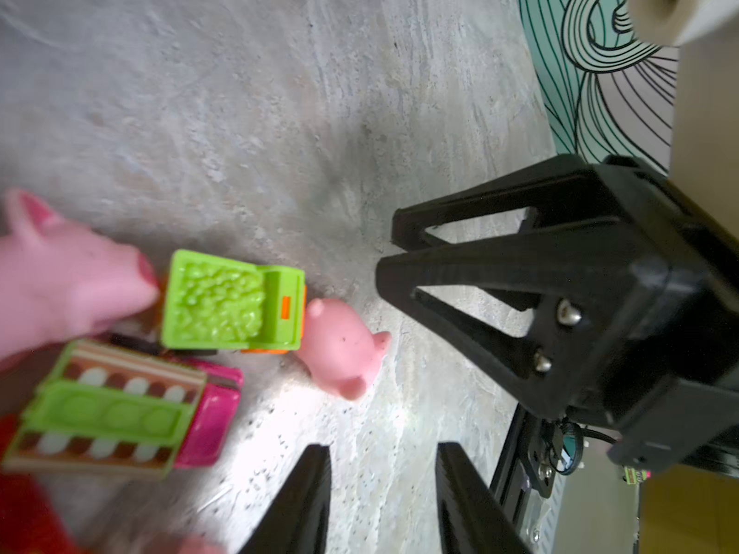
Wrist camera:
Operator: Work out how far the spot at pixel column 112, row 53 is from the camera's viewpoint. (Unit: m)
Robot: 0.106 meters
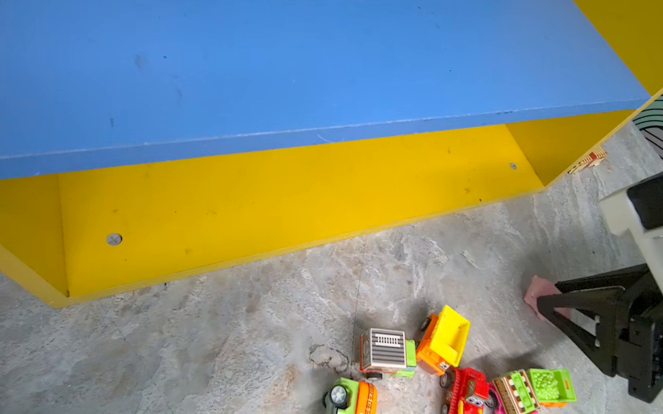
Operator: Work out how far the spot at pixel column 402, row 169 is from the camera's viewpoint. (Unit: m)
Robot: 0.370 meters
